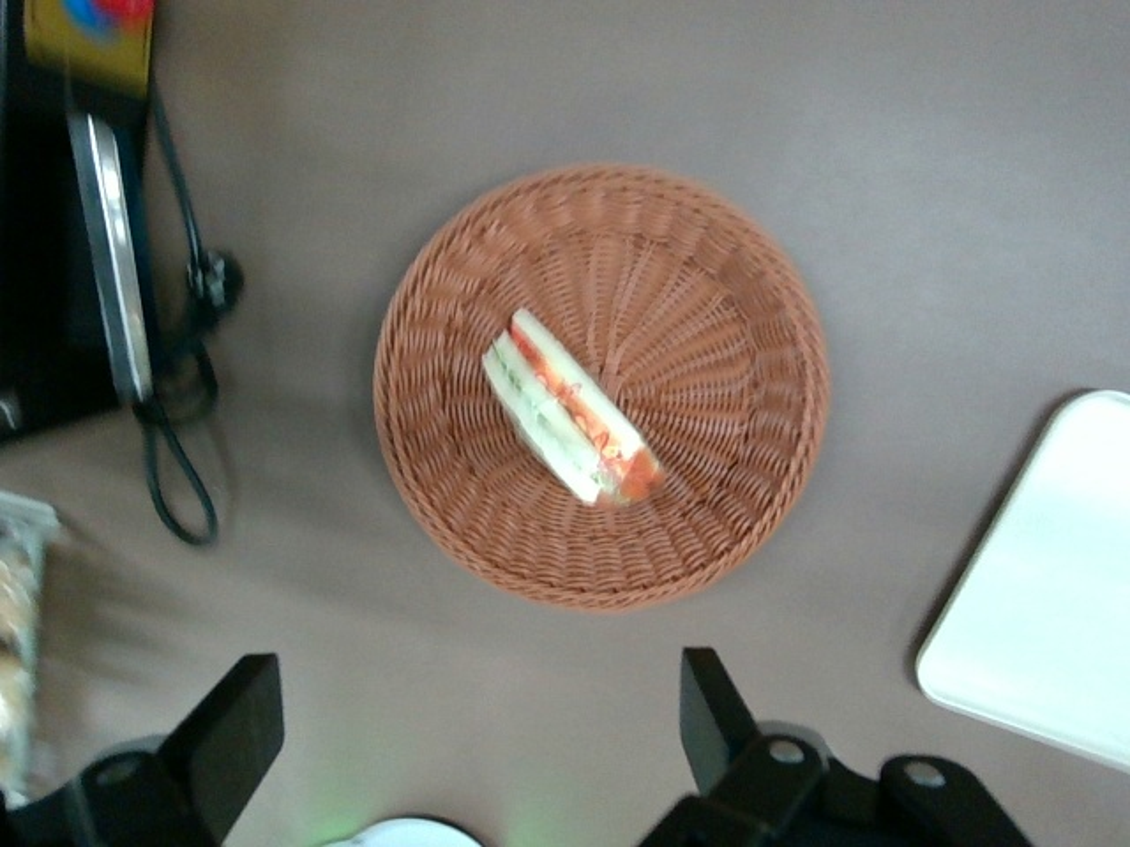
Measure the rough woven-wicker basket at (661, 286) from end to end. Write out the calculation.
Physical size ≈ 29.2 cm
Edges: (375, 388), (827, 388)
Apparent size = 827 − 375 = 452 px
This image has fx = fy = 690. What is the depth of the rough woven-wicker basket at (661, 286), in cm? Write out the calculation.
Distance from the camera = focal length × physical size / apparent size = 690 × 29.2 / 452 = 44.6 cm
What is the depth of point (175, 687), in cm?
58.7
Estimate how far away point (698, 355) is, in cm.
47.5
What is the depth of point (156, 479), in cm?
53.1
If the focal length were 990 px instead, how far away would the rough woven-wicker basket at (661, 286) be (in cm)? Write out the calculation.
Distance from the camera = focal length × physical size / apparent size = 990 × 29.2 / 452 = 64.0 cm
